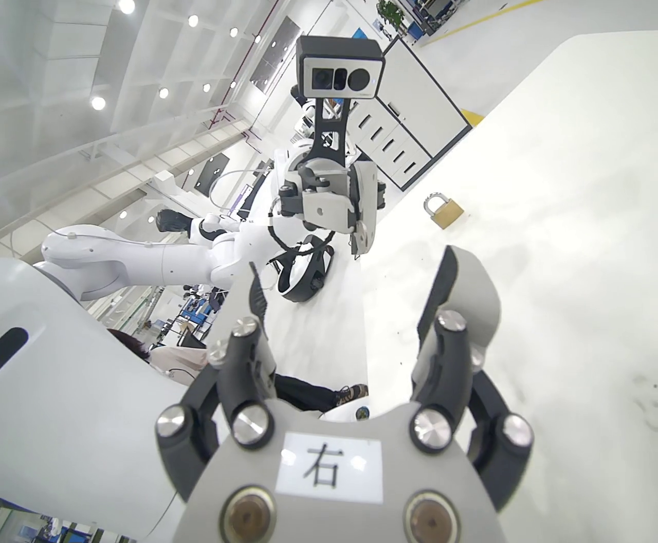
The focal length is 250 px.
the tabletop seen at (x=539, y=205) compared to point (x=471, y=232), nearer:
The tabletop seen at (x=539, y=205).
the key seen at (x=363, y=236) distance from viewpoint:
27.4cm.
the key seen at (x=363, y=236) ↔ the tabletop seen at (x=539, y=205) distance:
22.2cm.
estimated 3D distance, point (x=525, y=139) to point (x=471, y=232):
17.6cm.
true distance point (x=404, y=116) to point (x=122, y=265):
215.1cm.
